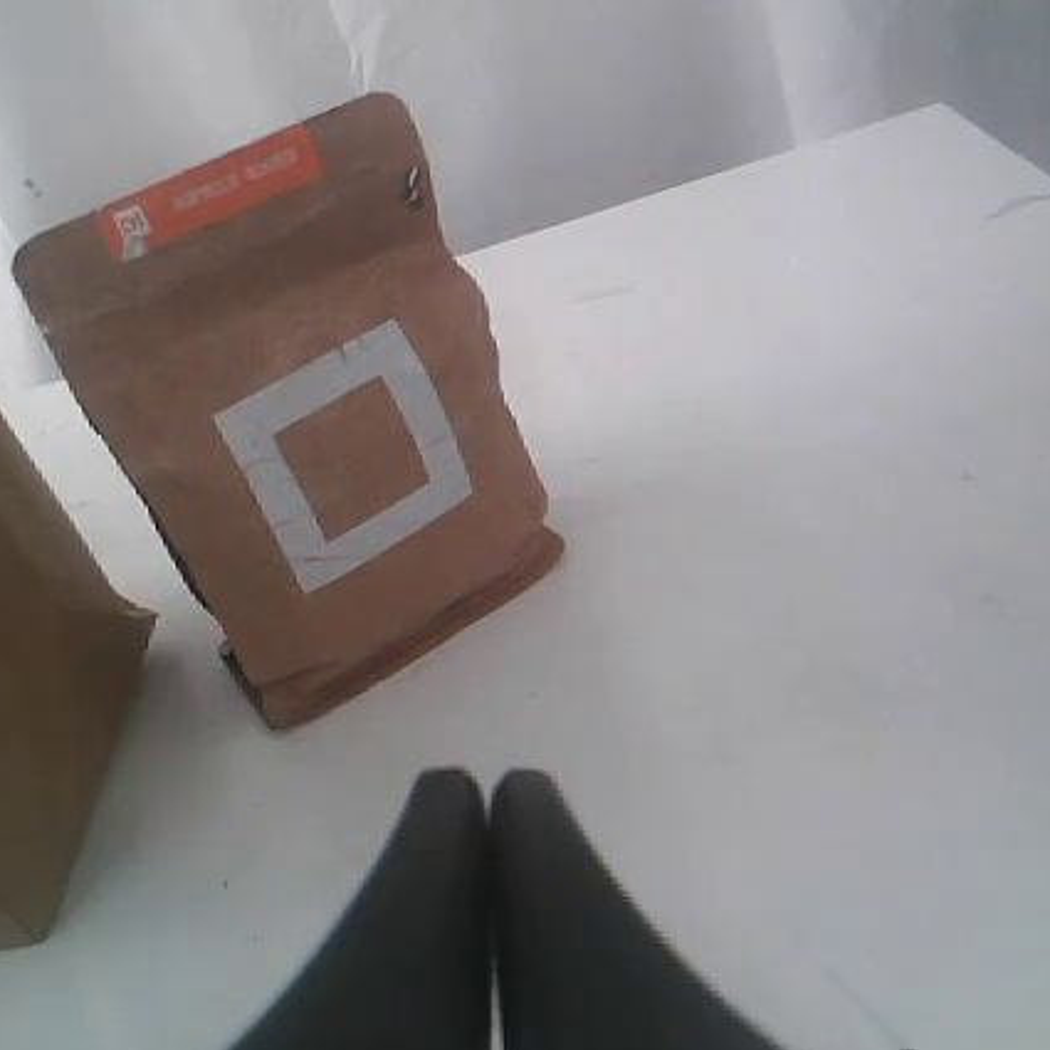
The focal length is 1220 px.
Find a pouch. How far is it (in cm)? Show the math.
Pixel: (305, 421)
Edge pixels: (139, 491), (494, 341)
Size in pixels = sqrt((494 - 139)^2 + (491 - 341)^2) = 385 px
True size ≈ 12.7 cm
Depth = focal length * true size / size in pixels = 1220 * 12.7 / 385 = 40.2 cm
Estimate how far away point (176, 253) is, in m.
0.359
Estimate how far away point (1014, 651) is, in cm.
35.6
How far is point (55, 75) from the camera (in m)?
0.767
